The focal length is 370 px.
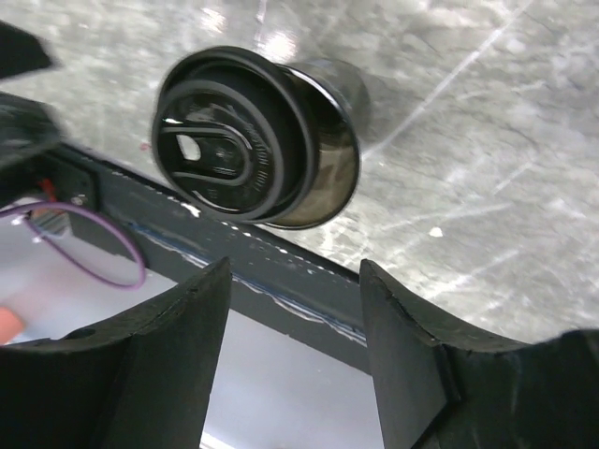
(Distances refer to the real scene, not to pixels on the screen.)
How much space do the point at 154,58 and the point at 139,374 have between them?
281 mm

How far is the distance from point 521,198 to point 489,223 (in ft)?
0.091

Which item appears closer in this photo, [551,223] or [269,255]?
[551,223]

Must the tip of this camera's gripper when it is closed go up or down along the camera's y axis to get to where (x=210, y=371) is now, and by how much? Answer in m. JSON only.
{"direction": "down", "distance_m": 0.030}

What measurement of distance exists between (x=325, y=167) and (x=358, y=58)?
0.101 m

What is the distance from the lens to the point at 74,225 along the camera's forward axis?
0.442 m

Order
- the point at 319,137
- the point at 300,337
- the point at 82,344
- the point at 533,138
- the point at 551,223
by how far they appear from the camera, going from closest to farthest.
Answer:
the point at 82,344, the point at 319,137, the point at 533,138, the point at 551,223, the point at 300,337

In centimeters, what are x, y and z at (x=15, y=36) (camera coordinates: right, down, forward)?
(-11.8, -7.6, 14.8)

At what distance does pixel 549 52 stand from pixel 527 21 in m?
0.022

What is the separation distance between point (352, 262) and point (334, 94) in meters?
0.190

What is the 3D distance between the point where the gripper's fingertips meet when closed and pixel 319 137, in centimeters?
6.0

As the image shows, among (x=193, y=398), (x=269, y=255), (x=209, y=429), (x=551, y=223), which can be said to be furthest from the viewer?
(x=209, y=429)

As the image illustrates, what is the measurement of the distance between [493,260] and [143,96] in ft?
1.028

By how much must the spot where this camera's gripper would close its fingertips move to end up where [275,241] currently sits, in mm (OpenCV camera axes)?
(-24, 0, 198)

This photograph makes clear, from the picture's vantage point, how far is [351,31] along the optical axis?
0.228 meters

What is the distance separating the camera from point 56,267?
51.2cm

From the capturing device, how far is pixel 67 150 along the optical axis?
1.238 ft

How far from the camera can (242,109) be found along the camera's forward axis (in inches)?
6.19

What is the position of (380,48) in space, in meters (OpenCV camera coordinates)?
(0.046, -0.109, 0.228)

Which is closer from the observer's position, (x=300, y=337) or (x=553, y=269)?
(x=553, y=269)

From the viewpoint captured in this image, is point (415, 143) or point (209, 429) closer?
point (415, 143)

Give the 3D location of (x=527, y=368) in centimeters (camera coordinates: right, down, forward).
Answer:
(2.5, 1.6, 4.1)

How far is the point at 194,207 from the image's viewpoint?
0.359 metres

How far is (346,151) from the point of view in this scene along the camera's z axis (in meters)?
0.171

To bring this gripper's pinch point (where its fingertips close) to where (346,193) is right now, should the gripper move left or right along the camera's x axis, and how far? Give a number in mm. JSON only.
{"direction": "right", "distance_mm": 25}

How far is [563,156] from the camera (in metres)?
0.225

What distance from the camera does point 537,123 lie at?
0.221 m
